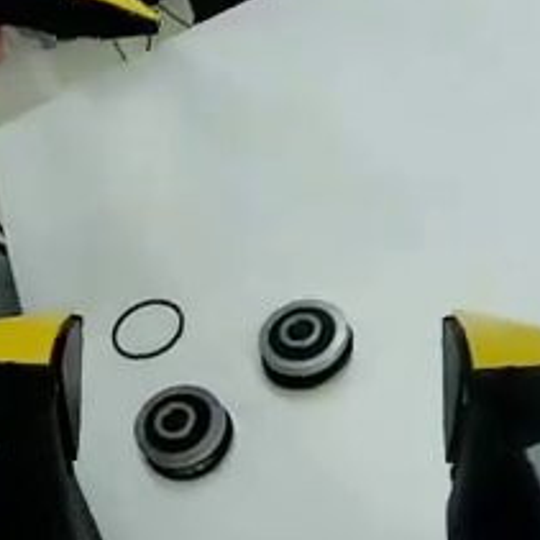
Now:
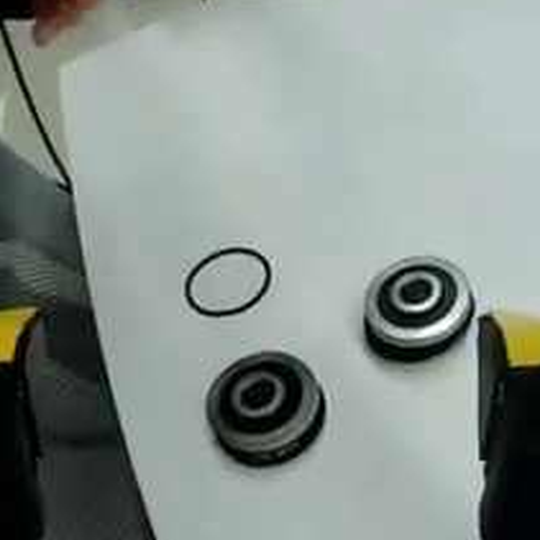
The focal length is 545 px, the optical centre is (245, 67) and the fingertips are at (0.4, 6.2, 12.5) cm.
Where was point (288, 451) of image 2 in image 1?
[204, 465]
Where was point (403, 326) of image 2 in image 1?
[291, 358]
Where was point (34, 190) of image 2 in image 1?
out of view
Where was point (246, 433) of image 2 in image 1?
[168, 452]
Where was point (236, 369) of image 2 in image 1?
[156, 401]
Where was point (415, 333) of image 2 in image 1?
[302, 364]
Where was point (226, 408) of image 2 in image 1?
[150, 432]
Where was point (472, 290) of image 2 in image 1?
[349, 325]
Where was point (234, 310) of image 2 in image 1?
[153, 353]
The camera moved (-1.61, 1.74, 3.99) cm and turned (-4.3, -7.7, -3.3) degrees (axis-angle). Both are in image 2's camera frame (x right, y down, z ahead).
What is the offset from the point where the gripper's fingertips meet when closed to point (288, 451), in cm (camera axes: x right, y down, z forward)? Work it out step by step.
Match in image 1: (204, 465)
Lens distortion: too large to triangulate
Estimated depth ~ 15.4 cm
Right of the camera ~ 1.5 cm
Down from the camera ~ 13.3 cm
Offset = (right, down, depth) - fingertips = (1.5, 13.3, 15.4) - (0.4, 6.2, 12.5) = (1.1, 7.1, 2.9) cm
Between the fingers? no
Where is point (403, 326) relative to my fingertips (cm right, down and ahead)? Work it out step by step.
Match in image 1: (291, 358)
Lens distortion: too large to triangulate
Estimated depth ~ 17.7 cm
Right of the camera ~ 5.7 cm
Down from the camera ~ 9.5 cm
Offset = (right, down, depth) - fingertips = (5.7, 9.5, 17.7) - (0.4, 6.2, 12.5) = (5.3, 3.3, 5.2) cm
Between the fingers? no
